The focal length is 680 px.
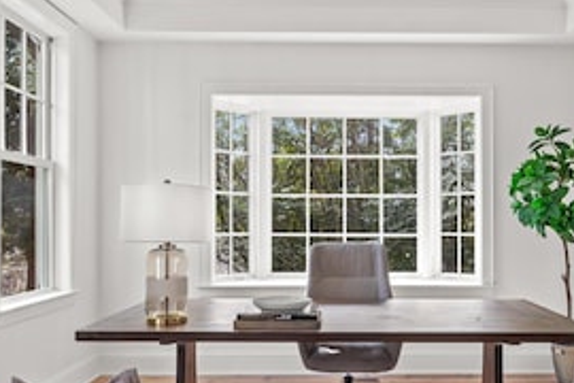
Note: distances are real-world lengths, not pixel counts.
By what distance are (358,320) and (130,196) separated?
107 centimetres

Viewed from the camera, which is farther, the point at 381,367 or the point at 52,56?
the point at 52,56

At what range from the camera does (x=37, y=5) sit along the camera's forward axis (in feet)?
13.2

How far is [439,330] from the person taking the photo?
8.32 ft

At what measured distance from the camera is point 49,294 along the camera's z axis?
4.28m

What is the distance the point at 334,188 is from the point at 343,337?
279cm

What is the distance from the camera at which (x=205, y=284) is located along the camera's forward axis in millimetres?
4994

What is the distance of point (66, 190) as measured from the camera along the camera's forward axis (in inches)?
177

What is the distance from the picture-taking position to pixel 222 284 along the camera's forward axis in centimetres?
504

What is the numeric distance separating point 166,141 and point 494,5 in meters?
2.48

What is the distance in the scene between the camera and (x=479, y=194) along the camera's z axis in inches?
195

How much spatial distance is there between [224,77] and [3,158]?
5.67ft

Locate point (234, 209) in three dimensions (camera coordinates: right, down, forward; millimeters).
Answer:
(-377, 142, 5209)

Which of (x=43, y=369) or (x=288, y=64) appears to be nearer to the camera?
(x=43, y=369)

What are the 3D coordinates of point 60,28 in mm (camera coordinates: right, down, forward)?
(-1370, -991, 4364)

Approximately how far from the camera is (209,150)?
16.4 feet

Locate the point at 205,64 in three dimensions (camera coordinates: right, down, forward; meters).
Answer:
(-0.57, -0.90, 5.02)

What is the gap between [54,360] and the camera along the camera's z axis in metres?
4.23

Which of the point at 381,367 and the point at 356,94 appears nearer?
the point at 381,367

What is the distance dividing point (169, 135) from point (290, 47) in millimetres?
1078

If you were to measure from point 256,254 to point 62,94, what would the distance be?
5.77ft
